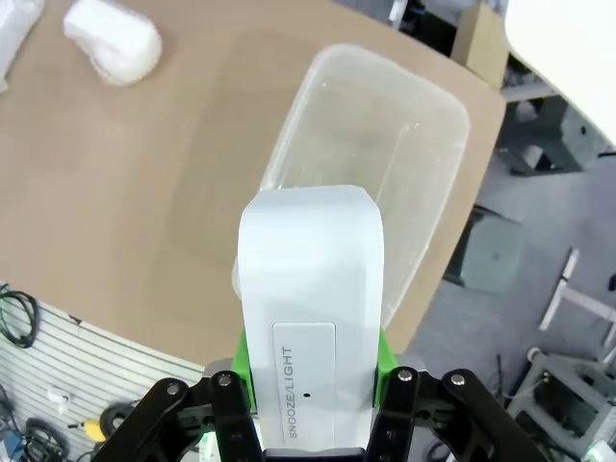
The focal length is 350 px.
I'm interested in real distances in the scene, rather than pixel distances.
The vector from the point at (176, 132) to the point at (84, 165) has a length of 6.0 inches.
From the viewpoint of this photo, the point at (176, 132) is 17.5 inches away.
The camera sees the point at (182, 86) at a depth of 17.0 inches.
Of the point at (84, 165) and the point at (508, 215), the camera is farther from the point at (508, 215).
